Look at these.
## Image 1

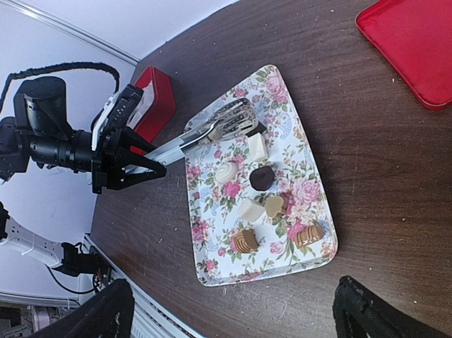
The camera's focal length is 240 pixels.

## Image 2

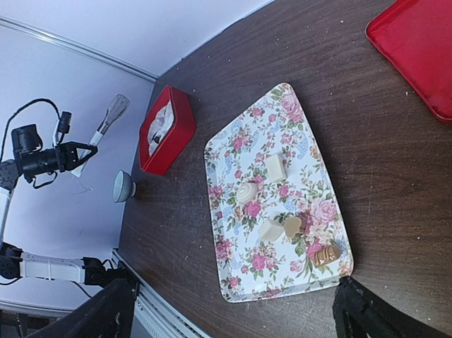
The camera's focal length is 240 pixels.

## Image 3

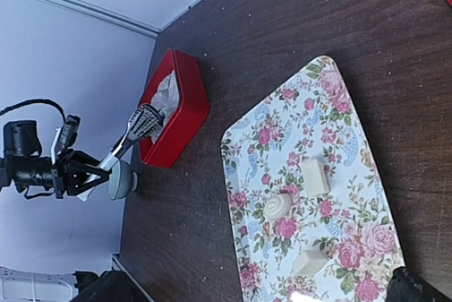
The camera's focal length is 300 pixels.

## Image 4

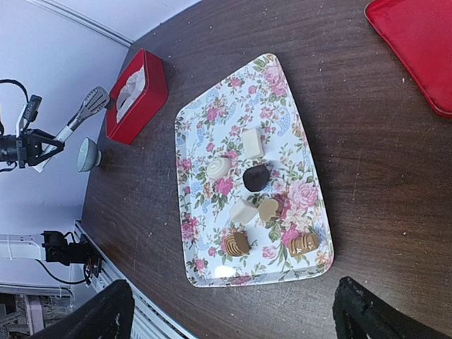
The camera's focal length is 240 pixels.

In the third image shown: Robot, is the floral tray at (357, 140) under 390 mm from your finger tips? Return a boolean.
true

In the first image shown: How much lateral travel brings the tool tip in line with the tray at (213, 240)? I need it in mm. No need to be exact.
Best guess: 27 mm to the left.

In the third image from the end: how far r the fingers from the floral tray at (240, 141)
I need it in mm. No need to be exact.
Looks like 337 mm.

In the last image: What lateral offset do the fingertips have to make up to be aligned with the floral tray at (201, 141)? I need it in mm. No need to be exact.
Close to 47 mm to the left.

